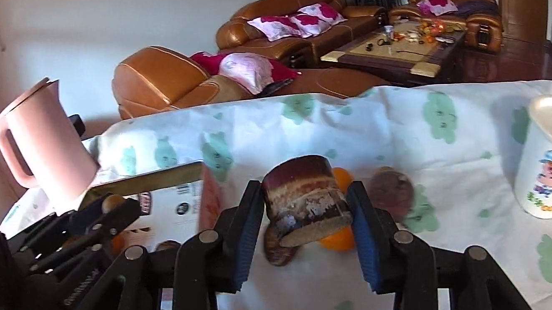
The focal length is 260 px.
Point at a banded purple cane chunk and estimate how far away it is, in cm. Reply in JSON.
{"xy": [307, 202], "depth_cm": 10.6}
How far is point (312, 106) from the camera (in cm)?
32.4
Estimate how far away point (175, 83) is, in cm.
112.2
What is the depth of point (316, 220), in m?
0.100
